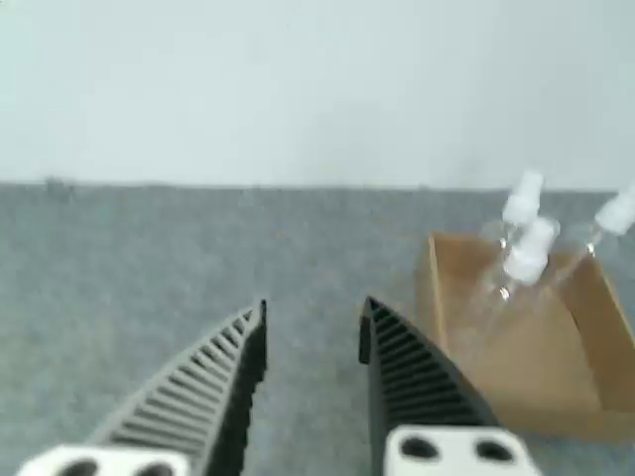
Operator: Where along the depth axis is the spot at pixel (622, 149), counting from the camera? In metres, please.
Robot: 0.582 m
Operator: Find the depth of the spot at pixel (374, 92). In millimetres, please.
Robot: 489 mm
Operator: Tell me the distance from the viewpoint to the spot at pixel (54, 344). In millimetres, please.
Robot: 352 mm
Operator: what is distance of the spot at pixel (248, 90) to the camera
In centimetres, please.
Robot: 47.3 cm
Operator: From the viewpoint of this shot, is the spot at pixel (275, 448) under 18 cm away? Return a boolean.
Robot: false
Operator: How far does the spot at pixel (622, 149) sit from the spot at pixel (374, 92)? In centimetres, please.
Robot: 34.9 cm
